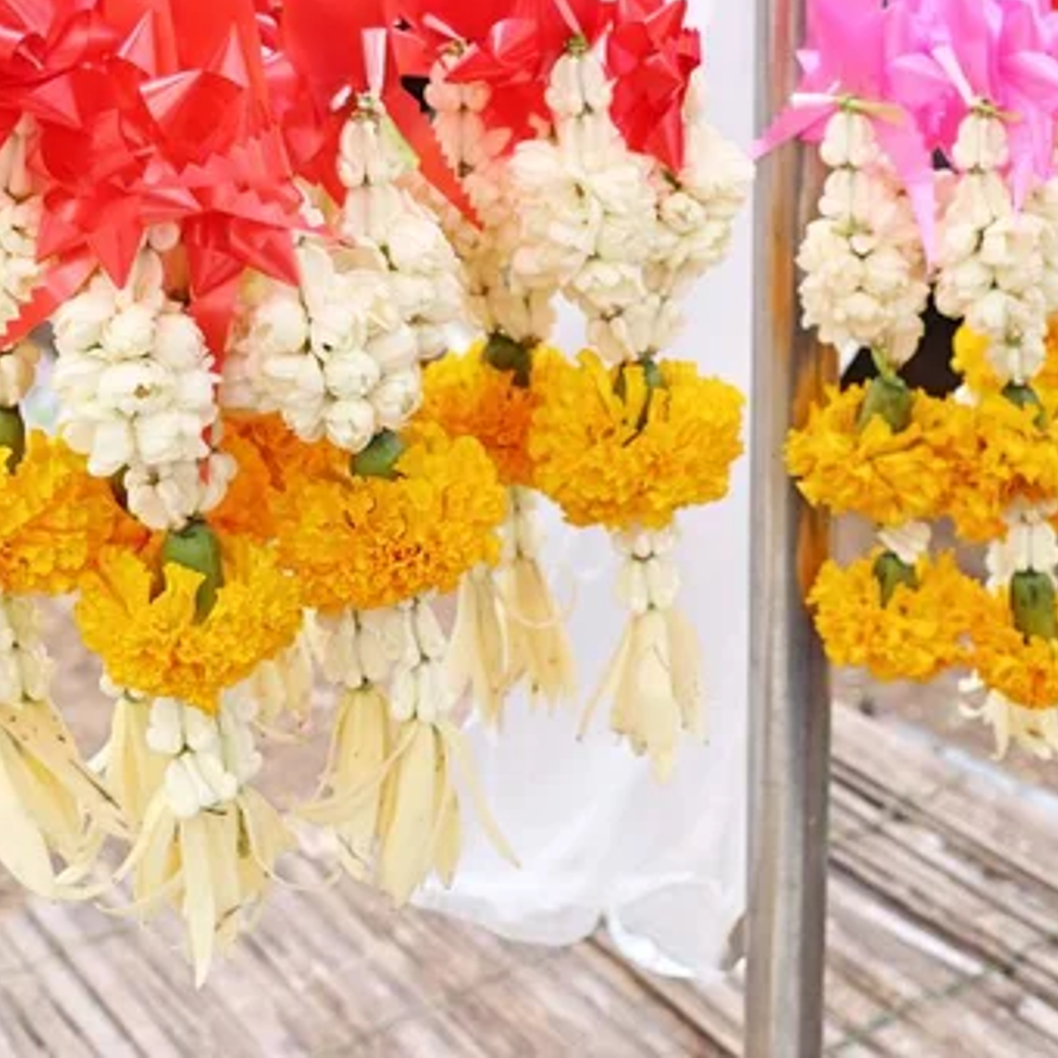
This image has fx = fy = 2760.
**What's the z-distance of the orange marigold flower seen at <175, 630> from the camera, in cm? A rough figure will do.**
66

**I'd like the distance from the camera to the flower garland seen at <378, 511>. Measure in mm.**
680

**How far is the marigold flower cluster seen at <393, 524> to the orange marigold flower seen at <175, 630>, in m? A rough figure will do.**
0.06

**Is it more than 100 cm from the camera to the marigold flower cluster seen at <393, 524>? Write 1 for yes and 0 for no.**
0

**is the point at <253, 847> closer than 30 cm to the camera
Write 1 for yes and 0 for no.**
0

